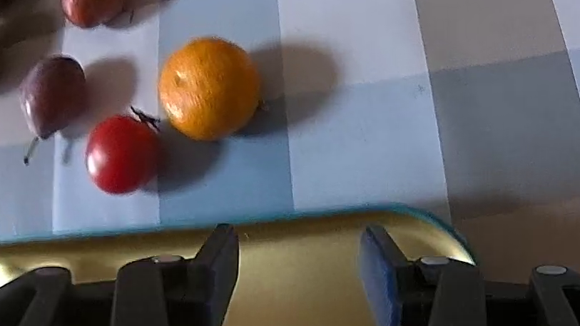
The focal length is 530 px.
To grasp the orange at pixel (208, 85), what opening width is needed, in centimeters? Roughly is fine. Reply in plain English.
Side to side, the width of the orange at pixel (208, 85) is about 4 cm.

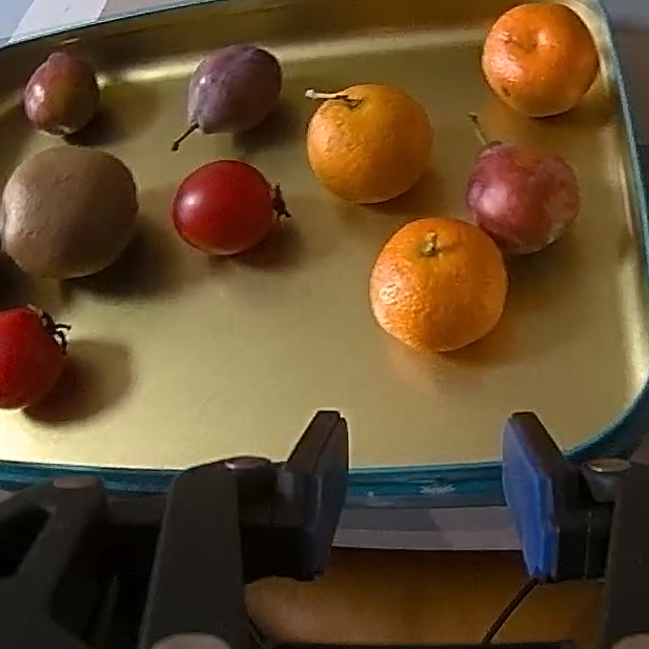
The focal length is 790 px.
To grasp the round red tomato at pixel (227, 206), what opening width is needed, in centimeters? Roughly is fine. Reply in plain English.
Side to side, the width of the round red tomato at pixel (227, 206) is about 3 cm.

